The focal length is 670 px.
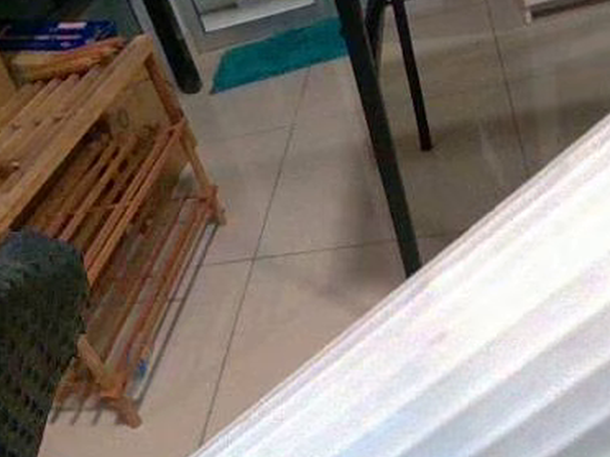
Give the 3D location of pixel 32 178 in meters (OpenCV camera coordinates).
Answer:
(-0.400, -0.074, 0.935)

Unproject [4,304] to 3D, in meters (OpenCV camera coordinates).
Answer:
(-0.034, 0.009, 0.073)

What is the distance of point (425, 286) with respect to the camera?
6.8 centimetres

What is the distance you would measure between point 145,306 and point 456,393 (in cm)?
121.4

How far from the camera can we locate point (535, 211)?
0.063 m

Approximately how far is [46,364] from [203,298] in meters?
1.258

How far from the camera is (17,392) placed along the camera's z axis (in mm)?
75

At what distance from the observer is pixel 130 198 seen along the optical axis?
119.7 centimetres

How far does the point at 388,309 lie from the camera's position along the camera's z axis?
7.1 cm

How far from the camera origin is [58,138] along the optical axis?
1.000m

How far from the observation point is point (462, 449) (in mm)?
57

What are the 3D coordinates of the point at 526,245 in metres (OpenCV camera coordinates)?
(0.020, 0.001, 0.061)

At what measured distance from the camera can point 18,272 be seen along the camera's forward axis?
7.9cm

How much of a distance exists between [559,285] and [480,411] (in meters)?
0.013

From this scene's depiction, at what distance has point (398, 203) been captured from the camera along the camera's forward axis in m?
0.915

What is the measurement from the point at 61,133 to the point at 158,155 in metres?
0.302
